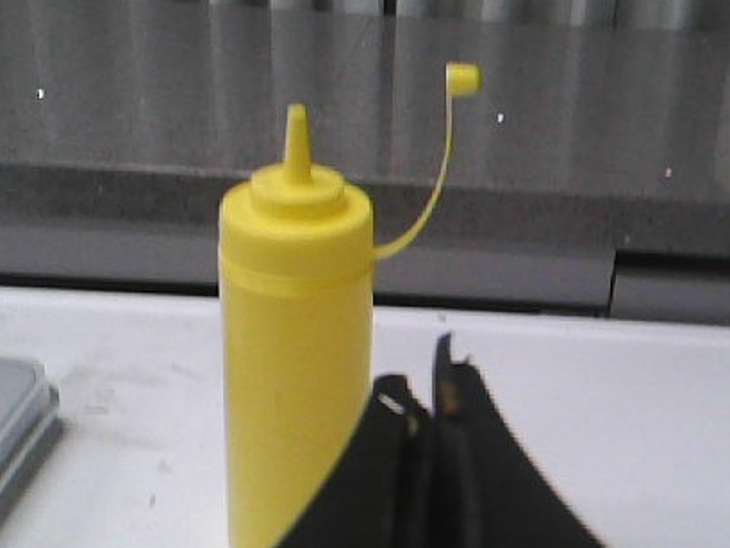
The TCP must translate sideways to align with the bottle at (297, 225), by 5 centimeters left.
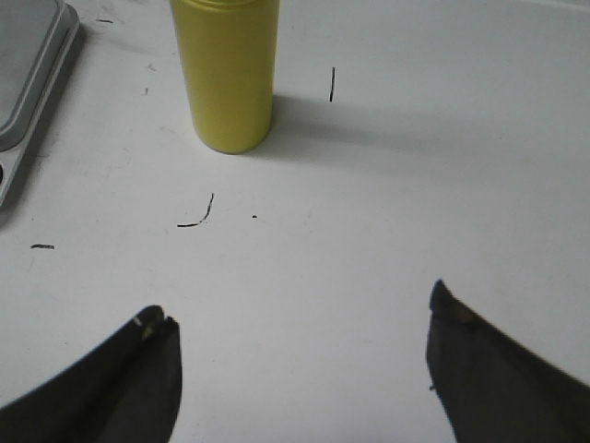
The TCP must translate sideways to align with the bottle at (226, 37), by 4 centimeters left.
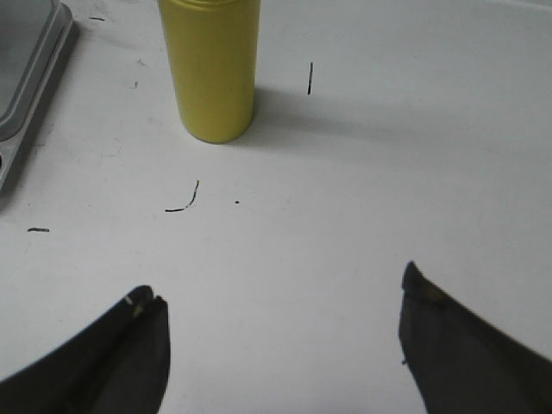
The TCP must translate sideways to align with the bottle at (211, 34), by 4 centimeters left.
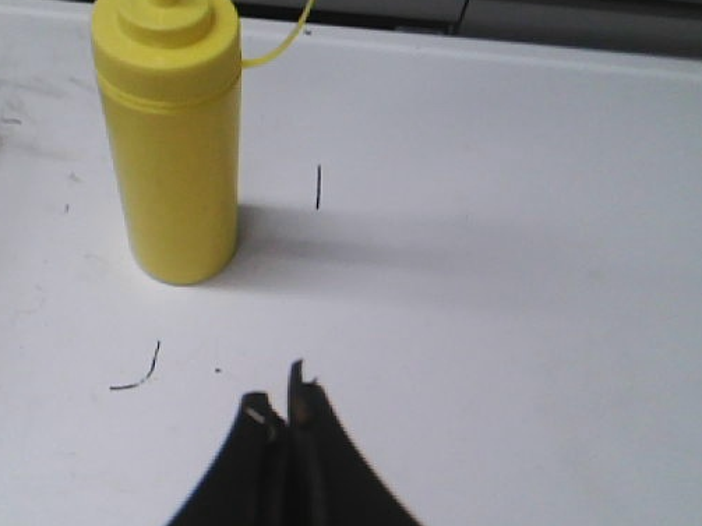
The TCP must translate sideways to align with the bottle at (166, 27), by 4 centimeters left.
